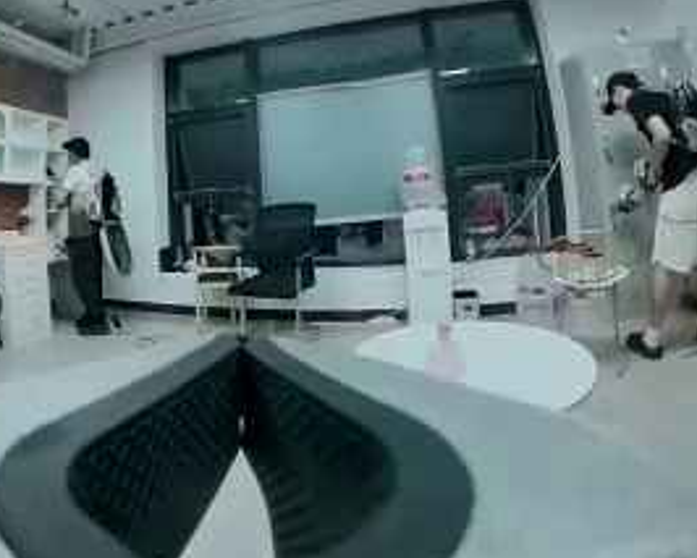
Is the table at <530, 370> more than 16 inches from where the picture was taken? yep
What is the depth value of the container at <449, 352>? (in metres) 0.836 metres
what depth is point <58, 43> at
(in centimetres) 292.9 centimetres
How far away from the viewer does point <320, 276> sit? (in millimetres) 3370 millimetres
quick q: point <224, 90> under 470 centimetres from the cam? yep
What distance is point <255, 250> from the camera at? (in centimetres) 307.2 centimetres
